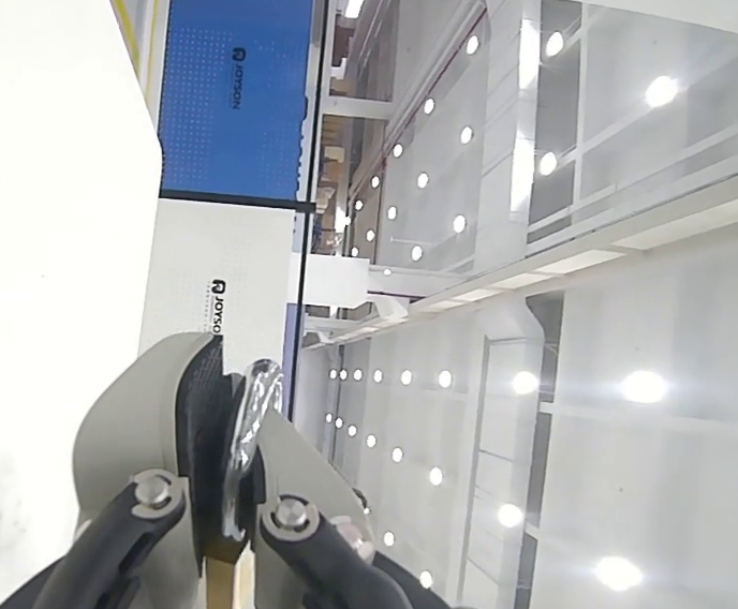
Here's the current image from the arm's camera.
Which one's further back, pixel (373, 92) or pixel (548, 275)? Answer: pixel (373, 92)
Depth-wise, pixel (366, 398) or pixel (519, 336): which comes first? Answer: pixel (519, 336)
How far back from the lens is pixel (493, 86)? Answer: 587 centimetres
Any idea how far pixel (681, 523) is from pixel (493, 86)? Answer: 430 centimetres
As seen in the photo, which lies farther from the camera: pixel (681, 523) or pixel (371, 52)? Answer: pixel (371, 52)
